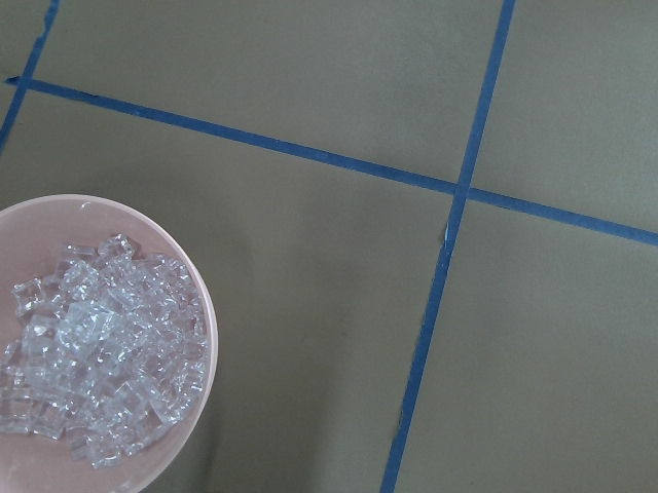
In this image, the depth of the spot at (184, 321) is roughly 36.0cm.
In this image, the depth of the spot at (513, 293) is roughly 38.1cm.
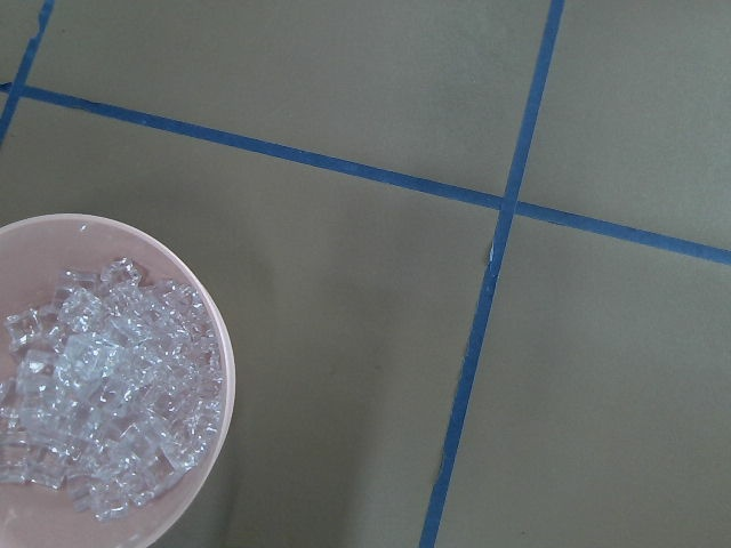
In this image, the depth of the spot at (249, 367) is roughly 38.4cm.
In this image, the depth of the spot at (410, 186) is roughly 39.7cm.
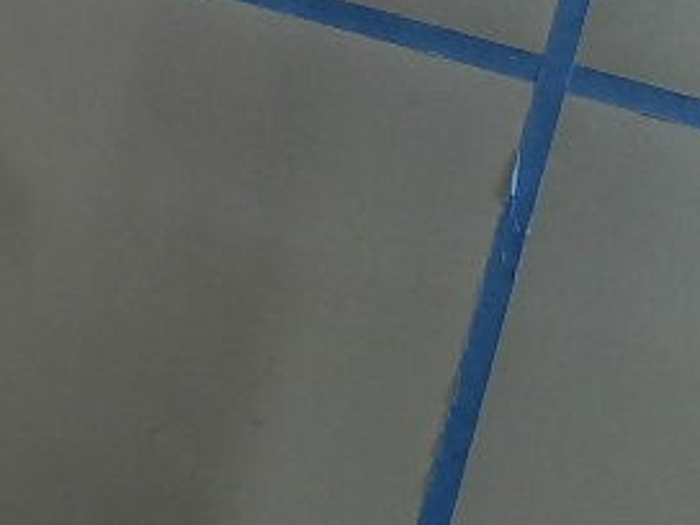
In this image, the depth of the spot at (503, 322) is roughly 40.3cm.
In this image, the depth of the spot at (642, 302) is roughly 40.7cm.
